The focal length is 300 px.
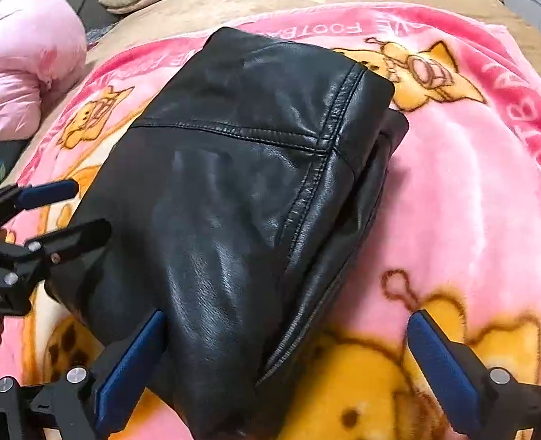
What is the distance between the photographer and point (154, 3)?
1.462 m

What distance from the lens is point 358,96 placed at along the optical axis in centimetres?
15.8

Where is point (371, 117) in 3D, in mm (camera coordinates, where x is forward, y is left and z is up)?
(160, -59, 61)

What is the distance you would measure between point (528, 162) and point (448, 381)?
25.5cm

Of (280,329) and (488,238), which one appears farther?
(488,238)

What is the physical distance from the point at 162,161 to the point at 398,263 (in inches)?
6.72

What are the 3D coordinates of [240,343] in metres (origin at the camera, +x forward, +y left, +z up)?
(0.112, 0.013, -0.049)

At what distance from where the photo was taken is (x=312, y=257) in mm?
137

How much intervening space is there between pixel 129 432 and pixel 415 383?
210 millimetres

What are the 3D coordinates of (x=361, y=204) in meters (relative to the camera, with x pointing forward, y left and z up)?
(0.160, -0.051, 0.009)

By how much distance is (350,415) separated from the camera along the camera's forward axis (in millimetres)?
144

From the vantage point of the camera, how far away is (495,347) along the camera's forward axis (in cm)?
13.4

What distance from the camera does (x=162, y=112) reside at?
20.9cm

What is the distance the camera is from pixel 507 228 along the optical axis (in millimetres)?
174

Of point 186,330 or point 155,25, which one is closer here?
point 186,330

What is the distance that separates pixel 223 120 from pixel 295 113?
0.156 ft

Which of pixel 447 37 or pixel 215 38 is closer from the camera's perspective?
pixel 215 38

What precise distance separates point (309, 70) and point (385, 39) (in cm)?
32.8

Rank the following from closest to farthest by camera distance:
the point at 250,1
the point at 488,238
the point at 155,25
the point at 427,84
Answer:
the point at 488,238 < the point at 427,84 < the point at 250,1 < the point at 155,25

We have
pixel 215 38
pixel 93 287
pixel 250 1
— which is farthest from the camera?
pixel 250 1

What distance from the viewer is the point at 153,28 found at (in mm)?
911

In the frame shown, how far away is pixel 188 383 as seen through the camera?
0.105 meters

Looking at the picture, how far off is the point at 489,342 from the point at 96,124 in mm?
640
